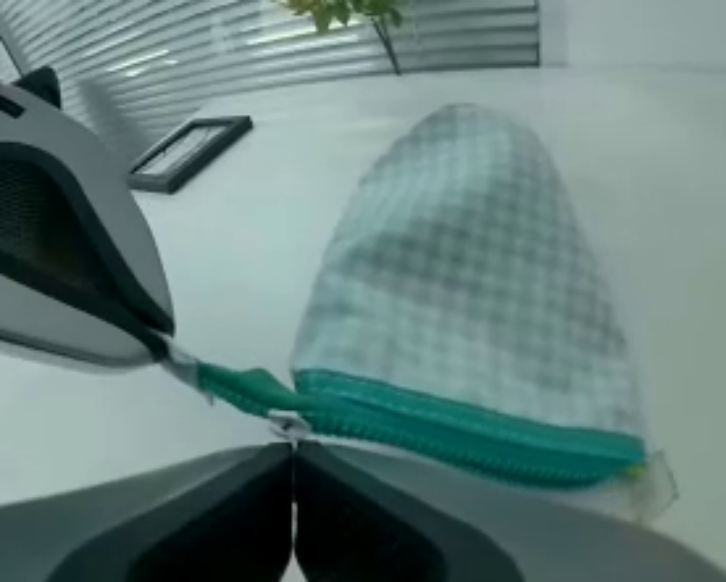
(1) Could you estimate how far the pouch located at <466, 272> is from the camera?
Solution: ~0.179 m
(2) Need the closer of point <459, 43> and point <316, 230> to the camera.
Solution: point <316, 230>
(3) Camera-wise, point <106, 175> or point <69, 46>, which is closer?
Solution: point <106, 175>
(4) Checking: how far is point <311, 11> from my camera right now?
Solution: ~0.384 m
